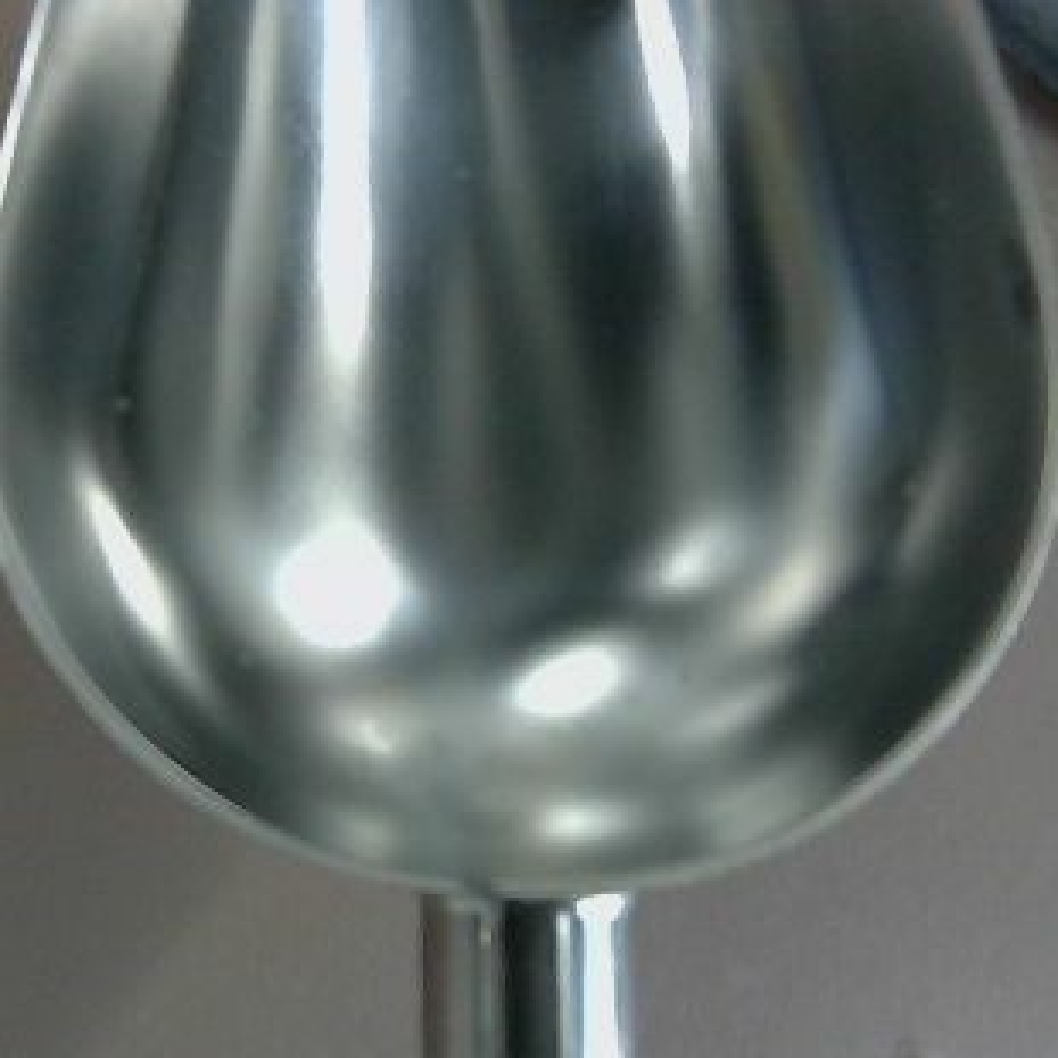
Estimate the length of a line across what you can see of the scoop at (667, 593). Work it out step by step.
Actual size ≈ 8.9 cm
Opposite edges: (18, 593), (1025, 593)
Size in the image = 1025 − 18 = 1007 px
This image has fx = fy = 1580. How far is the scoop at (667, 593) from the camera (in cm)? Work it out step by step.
Depth = focal length × actual size ÷ size in the image = 1580 × 8.9 ÷ 1007 = 14.0 cm
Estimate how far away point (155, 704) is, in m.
0.130
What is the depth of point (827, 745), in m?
0.127
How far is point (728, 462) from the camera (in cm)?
13.4
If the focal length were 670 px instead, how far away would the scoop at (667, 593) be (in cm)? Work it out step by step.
Depth = focal length × actual size ÷ size in the image = 670 × 8.9 ÷ 1007 = 5.9 cm
